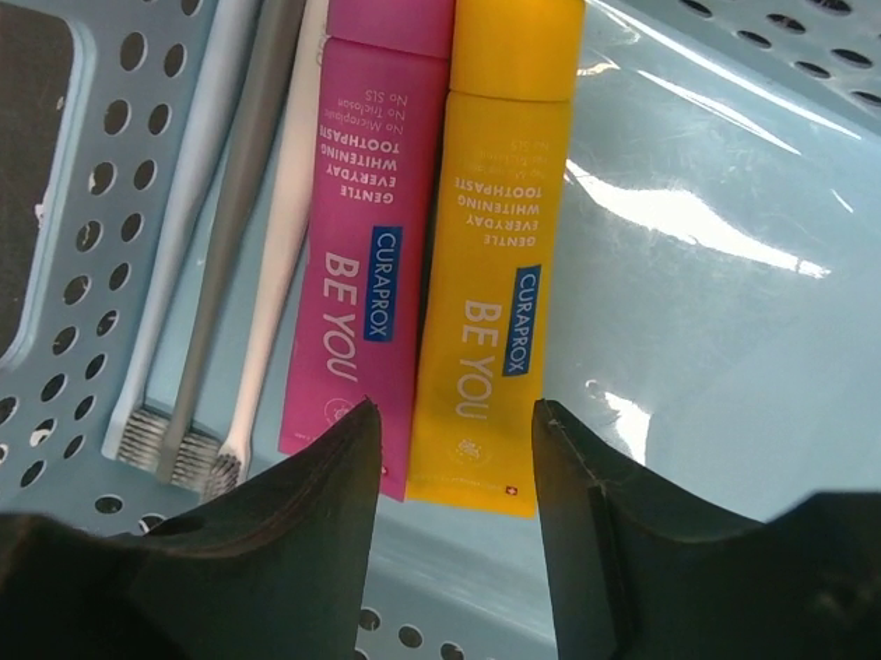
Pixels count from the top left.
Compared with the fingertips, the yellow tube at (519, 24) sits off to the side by 1.4 centimeters right.
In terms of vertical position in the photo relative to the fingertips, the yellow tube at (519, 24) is further up.
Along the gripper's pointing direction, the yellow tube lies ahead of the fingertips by 4.8 centimeters.
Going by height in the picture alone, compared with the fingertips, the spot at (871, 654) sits lower.
